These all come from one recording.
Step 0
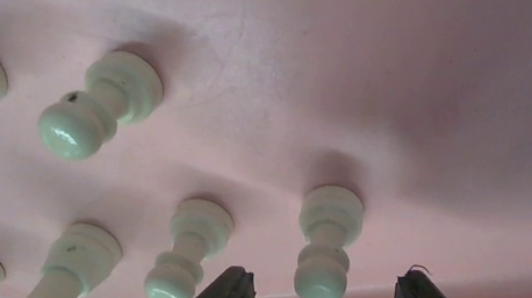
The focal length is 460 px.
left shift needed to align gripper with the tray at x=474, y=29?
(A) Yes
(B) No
B
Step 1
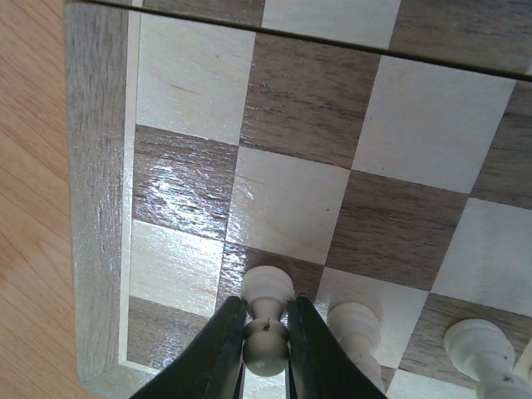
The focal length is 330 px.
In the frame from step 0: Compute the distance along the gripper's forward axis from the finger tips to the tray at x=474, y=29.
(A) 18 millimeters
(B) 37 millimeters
A
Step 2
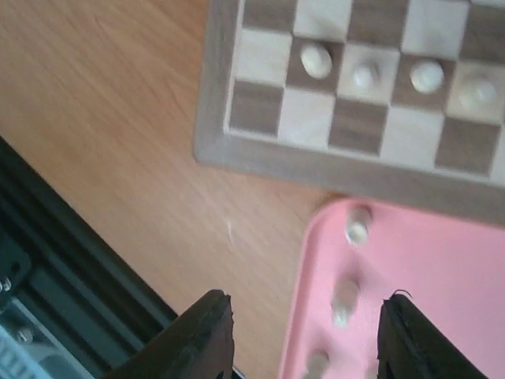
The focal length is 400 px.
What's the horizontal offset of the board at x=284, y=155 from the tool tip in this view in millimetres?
left: 16 millimeters
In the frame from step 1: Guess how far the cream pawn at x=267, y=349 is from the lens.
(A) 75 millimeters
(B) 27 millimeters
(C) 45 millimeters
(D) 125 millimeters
A
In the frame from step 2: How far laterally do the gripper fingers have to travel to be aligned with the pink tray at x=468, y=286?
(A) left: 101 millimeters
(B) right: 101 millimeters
B
